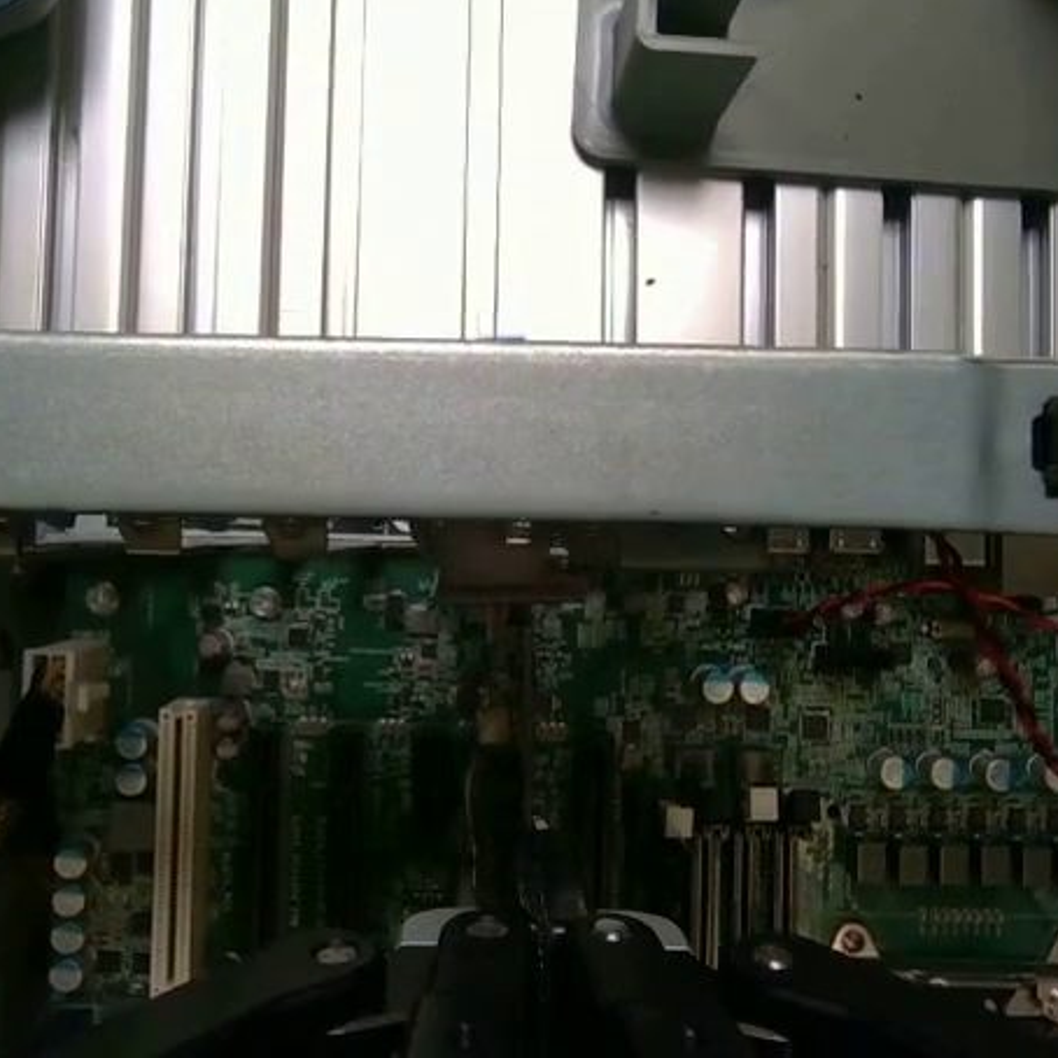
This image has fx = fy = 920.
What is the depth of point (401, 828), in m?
0.232
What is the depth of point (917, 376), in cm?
8.5
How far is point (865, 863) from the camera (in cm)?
22.9
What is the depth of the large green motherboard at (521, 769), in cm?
23.5
